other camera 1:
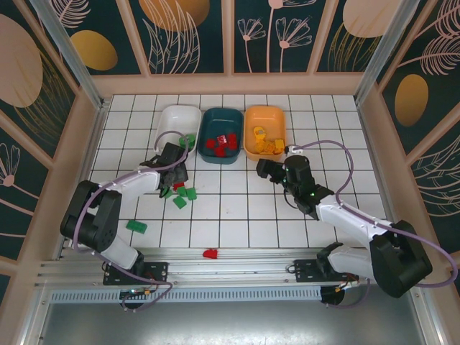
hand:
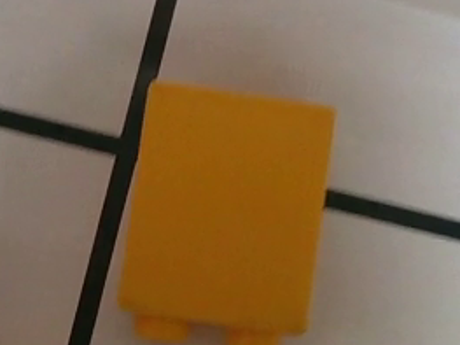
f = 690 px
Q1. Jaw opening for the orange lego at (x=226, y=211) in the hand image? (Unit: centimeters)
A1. 3.1 cm

